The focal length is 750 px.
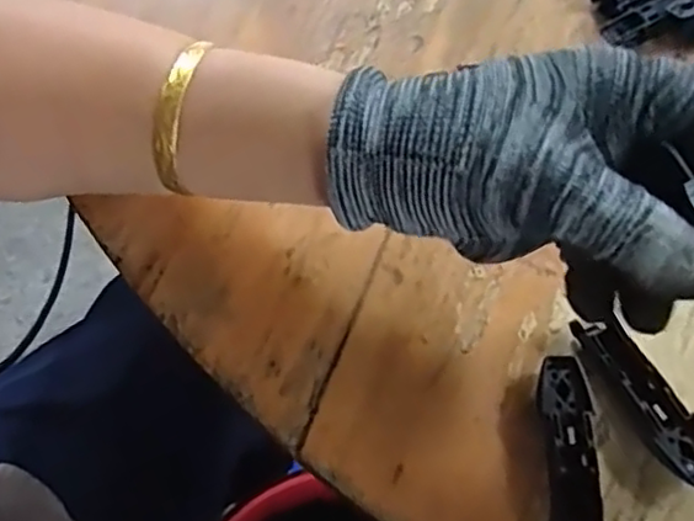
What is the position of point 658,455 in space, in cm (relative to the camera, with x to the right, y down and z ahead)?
(11.1, 6.9, 27.6)

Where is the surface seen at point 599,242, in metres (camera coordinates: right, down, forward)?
(0.069, -0.005, 0.209)

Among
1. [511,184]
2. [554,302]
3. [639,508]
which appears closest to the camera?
[511,184]

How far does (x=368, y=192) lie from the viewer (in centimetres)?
23.1

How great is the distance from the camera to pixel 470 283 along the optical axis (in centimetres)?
30.2

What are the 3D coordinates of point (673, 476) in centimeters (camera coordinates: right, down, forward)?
(11.6, 7.7, 27.7)

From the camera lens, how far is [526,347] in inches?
11.57

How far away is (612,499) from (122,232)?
0.211 metres

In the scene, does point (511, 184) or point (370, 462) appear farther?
point (370, 462)

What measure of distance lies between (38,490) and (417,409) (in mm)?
301

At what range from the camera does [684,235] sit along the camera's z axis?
0.674 feet

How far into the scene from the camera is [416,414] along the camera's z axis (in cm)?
28.1

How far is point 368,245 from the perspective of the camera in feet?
1.003

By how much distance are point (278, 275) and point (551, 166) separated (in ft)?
0.425

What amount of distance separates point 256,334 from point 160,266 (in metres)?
0.048

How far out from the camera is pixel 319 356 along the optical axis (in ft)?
0.938

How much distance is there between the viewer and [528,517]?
10.65 inches

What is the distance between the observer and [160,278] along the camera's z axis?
11.71 inches

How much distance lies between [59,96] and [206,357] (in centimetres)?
10.8

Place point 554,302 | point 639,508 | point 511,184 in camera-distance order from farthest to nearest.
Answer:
1. point 554,302
2. point 639,508
3. point 511,184

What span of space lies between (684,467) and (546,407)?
0.051 meters

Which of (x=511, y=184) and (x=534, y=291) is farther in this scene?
(x=534, y=291)

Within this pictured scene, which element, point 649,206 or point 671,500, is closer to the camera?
point 649,206
